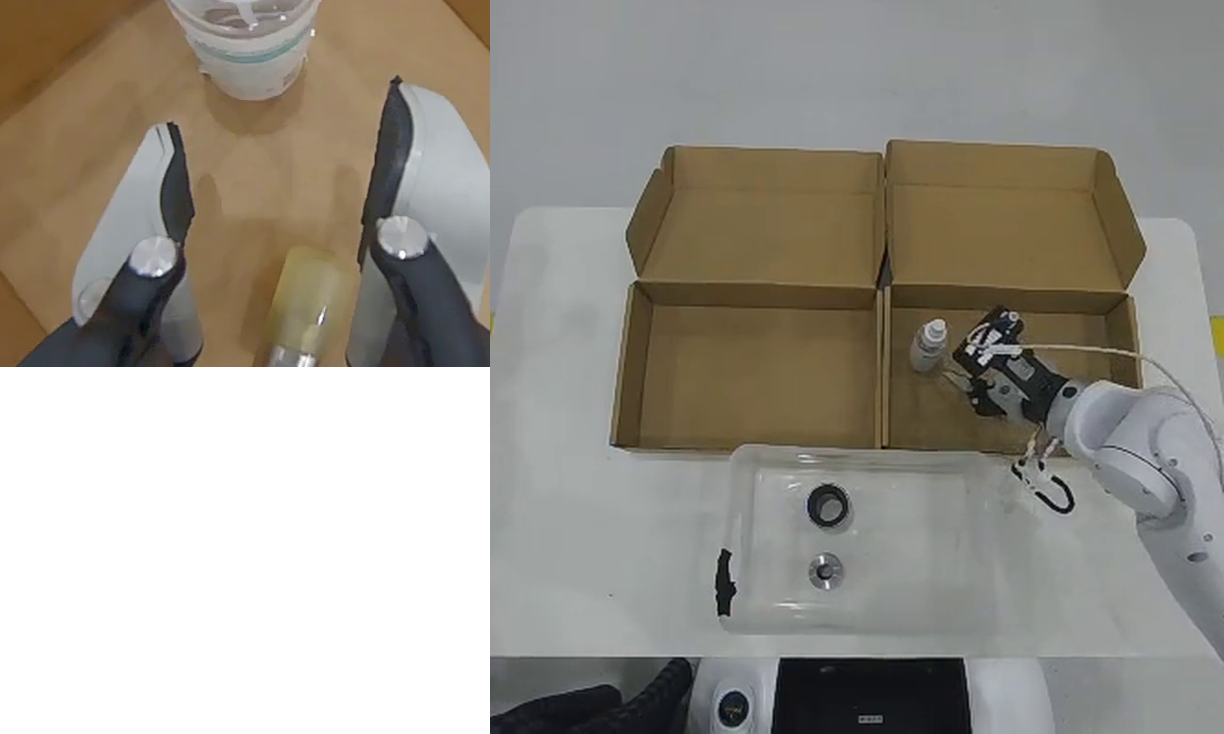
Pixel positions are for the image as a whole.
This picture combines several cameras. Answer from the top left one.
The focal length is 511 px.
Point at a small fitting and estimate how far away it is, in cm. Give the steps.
Location: (300, 320)
Edge pixels: (266, 328), (323, 346)
Size in the image = sqrt((323 - 266)**2 + (346 - 328)**2) = 60 px
True size ~ 2.1 cm
Depth = focal length * true size / size in the image = 511 * 2.1 / 60 = 17.9 cm
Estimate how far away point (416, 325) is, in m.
0.076
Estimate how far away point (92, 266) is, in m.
0.093
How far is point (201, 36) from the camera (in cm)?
12.1
